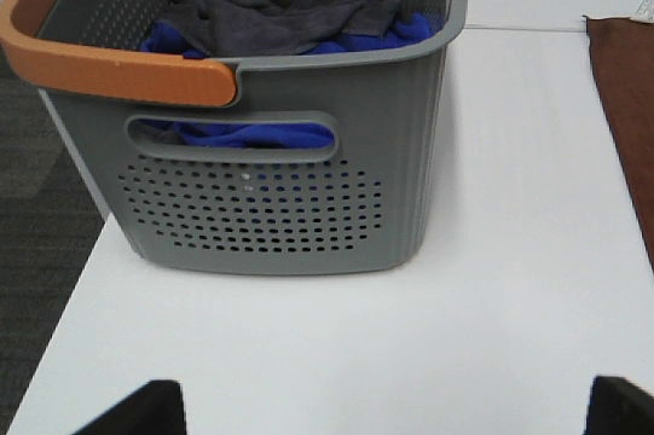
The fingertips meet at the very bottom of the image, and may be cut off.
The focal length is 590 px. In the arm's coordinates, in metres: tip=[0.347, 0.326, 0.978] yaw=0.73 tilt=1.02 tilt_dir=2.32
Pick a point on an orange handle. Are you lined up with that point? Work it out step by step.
Orange handle: at (115, 75)
Spot straight below the gripper: below the image
Gap right in the image ~ -0.136 m
Gap up in the image ~ 0.212 m
Image right, in the arm's axes = (cos(yaw), sin(yaw)) = (cos(0.73), sin(0.73)) = (0.745, 0.667)
Image up, in the arm's axes = (-sin(yaw), cos(yaw)) = (-0.667, 0.745)
Move = gap right * image right + gap up * image up = -0.136 * (0.745, 0.667) + 0.212 * (-0.667, 0.745) = (-0.243, 0.067) m
Target = tip + move = (0.347, 0.326) + (-0.243, 0.067) = (0.104, 0.393) m
Length of the move = sqrt((-0.243)**2 + 0.067**2) = 0.252 m
Lined up (within 0.02 m)? 0.252 >= 0.02, so no
